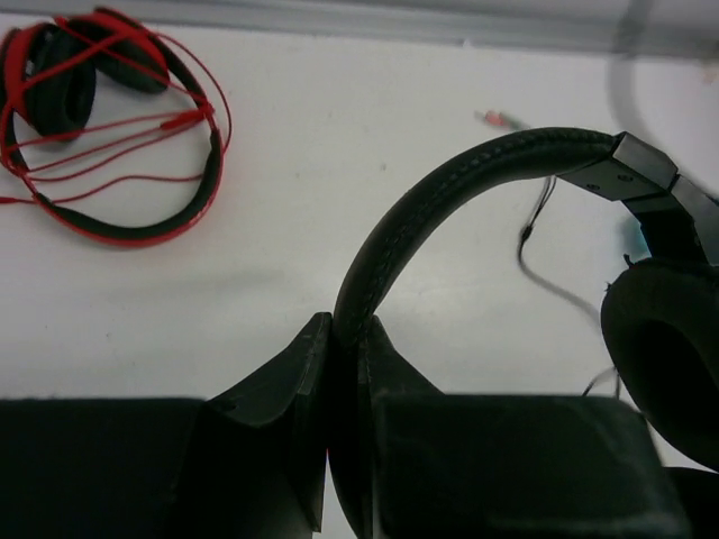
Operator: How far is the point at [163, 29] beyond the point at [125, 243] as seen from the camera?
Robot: 7.0 cm
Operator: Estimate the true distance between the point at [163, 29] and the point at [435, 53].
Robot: 31.1 cm
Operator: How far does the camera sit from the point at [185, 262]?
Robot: 41.8 cm
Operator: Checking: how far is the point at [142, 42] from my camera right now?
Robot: 35.9 cm
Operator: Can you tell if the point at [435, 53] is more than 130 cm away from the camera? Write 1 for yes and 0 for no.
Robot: 0
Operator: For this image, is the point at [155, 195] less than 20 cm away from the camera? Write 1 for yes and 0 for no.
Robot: 0
